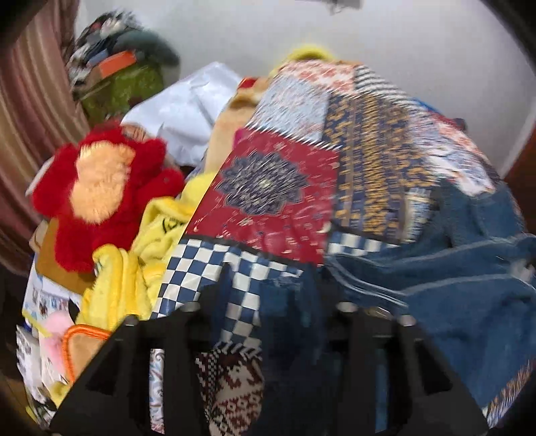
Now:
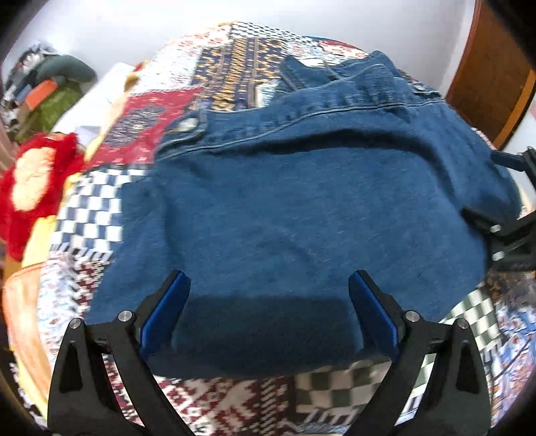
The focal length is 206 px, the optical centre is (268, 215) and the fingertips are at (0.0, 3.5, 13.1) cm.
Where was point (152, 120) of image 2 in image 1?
[285, 182]
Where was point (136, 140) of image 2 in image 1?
[272, 215]
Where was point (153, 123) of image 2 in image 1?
[287, 190]
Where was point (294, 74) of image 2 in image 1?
[453, 213]
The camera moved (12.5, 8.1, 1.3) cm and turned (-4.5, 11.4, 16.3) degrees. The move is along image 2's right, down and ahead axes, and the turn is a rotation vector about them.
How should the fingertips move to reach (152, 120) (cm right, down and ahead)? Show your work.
In image 1: (285, 182)
Lens distortion: too large to triangulate
Depth by eye ≈ 23.7 cm
Right of the camera ≈ -16.6 cm
Down from the camera ≈ -13.5 cm
Offset = (right, down, depth) - fingertips = (-16.6, -13.5, 23.7) - (0.0, 3.5, 13.1) = (-16.6, -17.0, 10.6) cm
Between the fingers? no
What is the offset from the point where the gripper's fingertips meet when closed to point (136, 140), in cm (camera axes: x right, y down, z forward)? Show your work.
In image 1: (272, 215)
Lens distortion: too large to triangulate
Depth by eye ≈ 20.3 cm
Right of the camera ≈ -16.3 cm
Down from the camera ≈ -9.2 cm
Offset = (right, down, depth) - fingertips = (-16.3, -9.2, 20.3) - (0.0, 3.5, 13.1) = (-16.3, -12.7, 7.2) cm
Between the fingers? no
